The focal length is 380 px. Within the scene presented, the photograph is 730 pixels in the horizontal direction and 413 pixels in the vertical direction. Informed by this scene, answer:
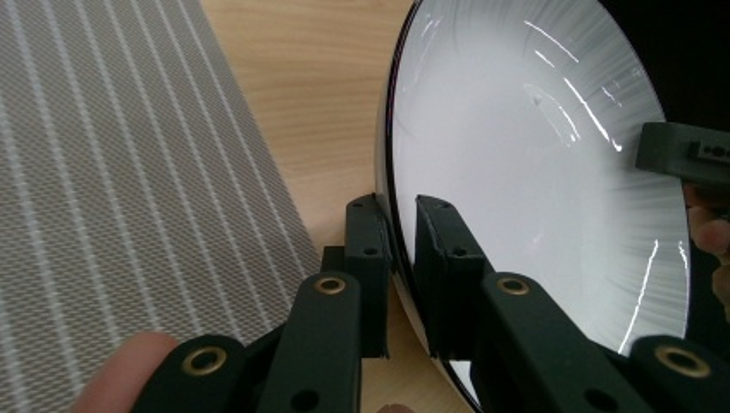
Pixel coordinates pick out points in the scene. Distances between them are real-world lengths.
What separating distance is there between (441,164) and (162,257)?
113 millimetres

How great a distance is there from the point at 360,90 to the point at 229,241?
0.516 ft

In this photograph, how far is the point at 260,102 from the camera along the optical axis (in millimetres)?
214

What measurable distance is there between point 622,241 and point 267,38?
0.236 meters

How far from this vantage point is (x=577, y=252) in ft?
0.546

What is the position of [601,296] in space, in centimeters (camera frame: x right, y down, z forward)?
(10.6, 4.0, 16.7)

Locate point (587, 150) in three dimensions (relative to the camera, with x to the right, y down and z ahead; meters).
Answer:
(0.106, -0.027, 0.177)

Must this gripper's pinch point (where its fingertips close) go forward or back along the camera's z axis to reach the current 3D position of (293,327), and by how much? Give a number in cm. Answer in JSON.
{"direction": "back", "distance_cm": 5.3}

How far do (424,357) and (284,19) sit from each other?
23.8 centimetres

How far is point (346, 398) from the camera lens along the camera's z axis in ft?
0.157

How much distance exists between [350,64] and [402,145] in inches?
7.46

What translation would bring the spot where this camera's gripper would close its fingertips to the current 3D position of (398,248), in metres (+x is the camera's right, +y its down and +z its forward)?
(-0.001, 0.003, -0.021)

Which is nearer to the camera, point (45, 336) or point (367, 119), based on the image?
point (45, 336)

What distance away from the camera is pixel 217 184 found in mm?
175

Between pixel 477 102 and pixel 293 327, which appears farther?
pixel 477 102

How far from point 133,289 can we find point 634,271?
0.217 metres

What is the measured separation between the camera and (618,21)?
0.618ft

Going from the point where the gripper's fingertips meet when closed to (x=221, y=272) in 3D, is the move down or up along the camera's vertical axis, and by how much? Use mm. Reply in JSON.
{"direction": "down", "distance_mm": 20}

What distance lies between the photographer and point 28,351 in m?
0.114

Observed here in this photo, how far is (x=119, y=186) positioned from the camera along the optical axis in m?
0.151

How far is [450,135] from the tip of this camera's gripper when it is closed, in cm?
4.3

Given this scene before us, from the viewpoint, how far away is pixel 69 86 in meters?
0.159

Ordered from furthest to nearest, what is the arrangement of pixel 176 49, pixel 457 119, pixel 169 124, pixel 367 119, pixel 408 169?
pixel 367 119
pixel 176 49
pixel 169 124
pixel 457 119
pixel 408 169

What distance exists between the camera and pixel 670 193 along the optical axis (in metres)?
0.179

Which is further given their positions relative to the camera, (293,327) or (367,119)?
(367,119)

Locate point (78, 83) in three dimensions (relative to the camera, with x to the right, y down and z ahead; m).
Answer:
(-0.125, -0.054, 0.161)

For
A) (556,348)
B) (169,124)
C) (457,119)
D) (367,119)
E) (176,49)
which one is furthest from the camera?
(367,119)
